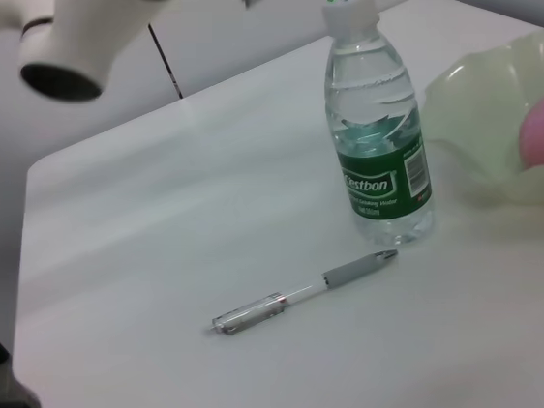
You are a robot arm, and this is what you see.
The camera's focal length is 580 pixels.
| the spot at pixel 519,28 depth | 64.7 centimetres. |
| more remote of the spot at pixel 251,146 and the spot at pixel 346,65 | The spot at pixel 251,146. |
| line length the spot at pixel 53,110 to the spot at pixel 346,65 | 50.1 centimetres. |
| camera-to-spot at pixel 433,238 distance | 41.6 centimetres. |
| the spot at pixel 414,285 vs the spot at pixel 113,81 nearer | The spot at pixel 414,285. |
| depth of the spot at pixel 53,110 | 74.3 centimetres. |
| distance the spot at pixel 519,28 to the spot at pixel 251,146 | 32.2 centimetres. |
